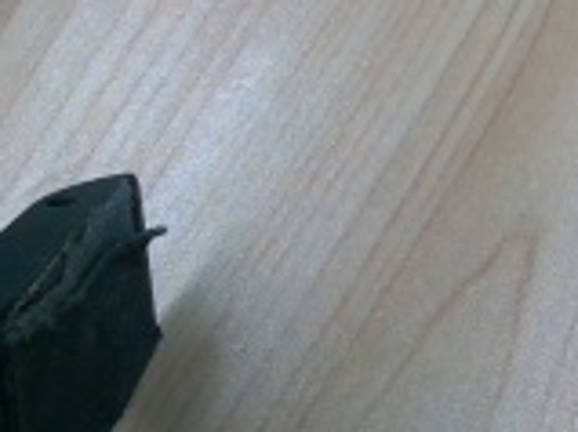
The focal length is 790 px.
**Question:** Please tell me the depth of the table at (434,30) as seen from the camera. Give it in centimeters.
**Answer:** Looks like 12.2 cm.

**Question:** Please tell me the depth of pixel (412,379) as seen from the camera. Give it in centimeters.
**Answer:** Somewhere near 9.8 cm.

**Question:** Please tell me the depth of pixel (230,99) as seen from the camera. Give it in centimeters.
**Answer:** 12.0 cm from the camera.

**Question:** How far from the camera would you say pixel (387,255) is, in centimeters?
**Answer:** It's about 10.6 cm away.

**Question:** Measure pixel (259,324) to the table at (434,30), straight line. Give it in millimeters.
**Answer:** Approximately 54 mm.

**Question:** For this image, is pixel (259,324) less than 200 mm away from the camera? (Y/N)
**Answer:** Y

